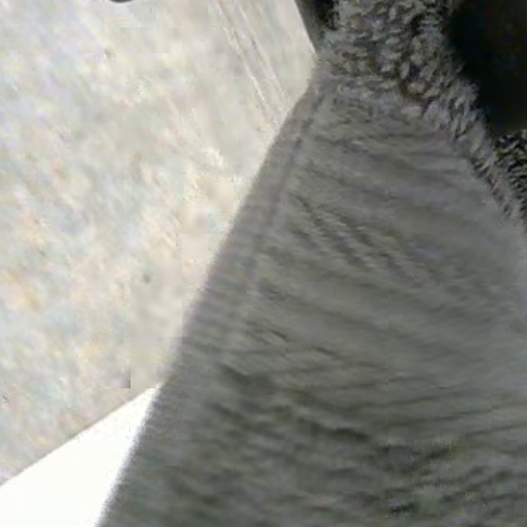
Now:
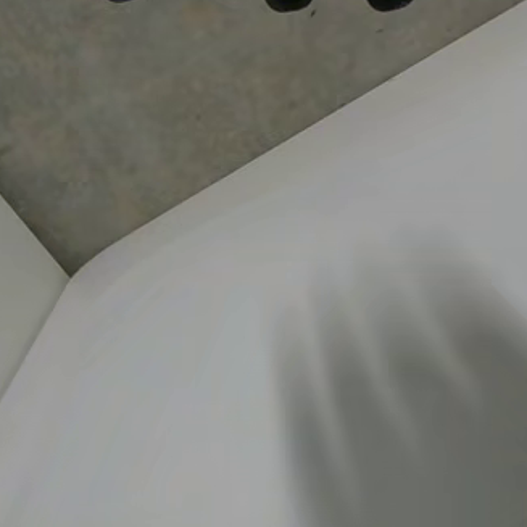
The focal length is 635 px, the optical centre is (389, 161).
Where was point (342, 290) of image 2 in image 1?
out of view
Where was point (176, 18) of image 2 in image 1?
out of view
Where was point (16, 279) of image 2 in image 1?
out of view
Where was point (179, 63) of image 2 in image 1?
out of view
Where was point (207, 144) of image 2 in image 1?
[13, 428]
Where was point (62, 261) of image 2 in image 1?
out of view
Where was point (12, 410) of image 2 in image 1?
out of view
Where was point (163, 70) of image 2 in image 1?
out of view
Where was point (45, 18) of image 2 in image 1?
out of view
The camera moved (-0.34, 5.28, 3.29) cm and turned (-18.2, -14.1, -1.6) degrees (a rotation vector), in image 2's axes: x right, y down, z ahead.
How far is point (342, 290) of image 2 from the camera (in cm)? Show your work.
Same point in image 1: out of view, so can't triangulate
Depth by eye ≈ 31.5 cm
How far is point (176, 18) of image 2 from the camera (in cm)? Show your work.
Same point in image 1: out of view, so can't triangulate
Depth by eye ≈ 61.9 cm
